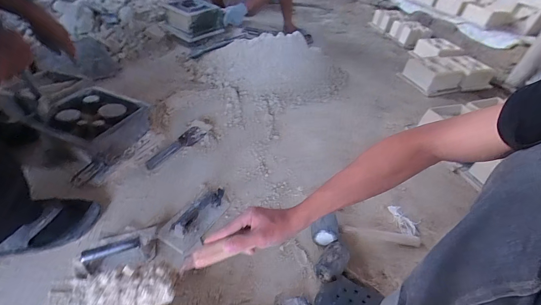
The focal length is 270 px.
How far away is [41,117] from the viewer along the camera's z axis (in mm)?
705

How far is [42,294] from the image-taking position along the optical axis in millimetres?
538

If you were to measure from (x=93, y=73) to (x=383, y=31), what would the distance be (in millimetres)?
2354

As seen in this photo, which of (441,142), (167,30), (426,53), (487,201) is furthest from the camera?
(426,53)

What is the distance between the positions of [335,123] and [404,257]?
59.0 centimetres

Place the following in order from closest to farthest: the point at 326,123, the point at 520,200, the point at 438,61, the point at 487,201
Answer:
the point at 520,200, the point at 487,201, the point at 326,123, the point at 438,61

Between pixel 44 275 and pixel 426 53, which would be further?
pixel 426 53

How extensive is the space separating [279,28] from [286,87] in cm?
134.5

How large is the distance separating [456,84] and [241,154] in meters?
1.37

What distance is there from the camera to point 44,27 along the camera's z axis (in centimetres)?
70.4

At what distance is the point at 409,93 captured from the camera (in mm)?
1485

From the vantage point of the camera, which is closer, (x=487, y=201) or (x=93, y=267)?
(x=487, y=201)

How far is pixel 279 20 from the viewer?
87.37 inches

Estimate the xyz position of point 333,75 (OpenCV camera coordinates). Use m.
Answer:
(0.327, -0.394, 1.391)

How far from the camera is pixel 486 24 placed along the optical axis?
2180mm

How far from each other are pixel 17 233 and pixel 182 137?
0.48 meters

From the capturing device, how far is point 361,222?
0.77 metres

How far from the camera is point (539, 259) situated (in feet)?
0.73

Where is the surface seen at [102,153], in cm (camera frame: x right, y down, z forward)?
(-44.0, 0.2, 70.7)

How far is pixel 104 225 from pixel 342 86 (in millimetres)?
1195

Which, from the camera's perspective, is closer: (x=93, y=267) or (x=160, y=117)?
(x=93, y=267)

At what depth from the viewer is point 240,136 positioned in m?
0.97

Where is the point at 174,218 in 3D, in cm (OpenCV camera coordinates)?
(-23.7, 16.2, 66.6)
